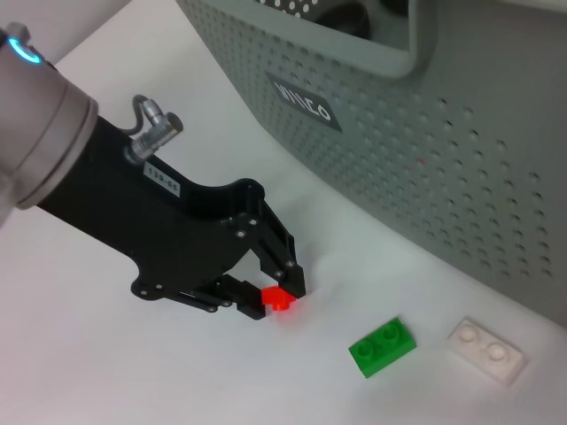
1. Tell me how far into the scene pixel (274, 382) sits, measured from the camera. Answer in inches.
11.8in
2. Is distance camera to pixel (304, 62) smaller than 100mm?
No
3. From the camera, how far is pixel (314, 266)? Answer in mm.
331mm
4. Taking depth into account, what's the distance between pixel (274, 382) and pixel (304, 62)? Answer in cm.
17.4cm
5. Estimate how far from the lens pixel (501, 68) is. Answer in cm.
13.9cm
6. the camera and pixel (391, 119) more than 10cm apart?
Yes
